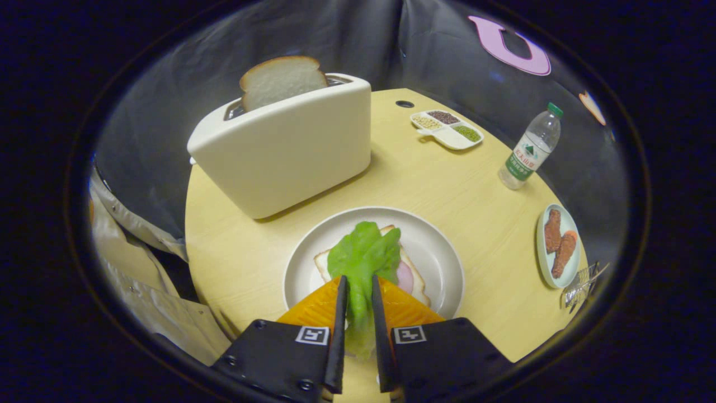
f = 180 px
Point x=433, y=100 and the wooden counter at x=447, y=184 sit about 44 cm from each other.
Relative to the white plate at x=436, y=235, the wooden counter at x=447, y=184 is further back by 8 cm.
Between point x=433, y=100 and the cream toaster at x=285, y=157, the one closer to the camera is the cream toaster at x=285, y=157.
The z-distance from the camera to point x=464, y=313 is 17 cm.
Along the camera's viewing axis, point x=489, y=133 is 38 cm out.
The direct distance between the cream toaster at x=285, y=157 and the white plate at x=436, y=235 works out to 19 cm.
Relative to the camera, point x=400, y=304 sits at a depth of 9 cm.
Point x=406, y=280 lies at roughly 18 cm from the camera.
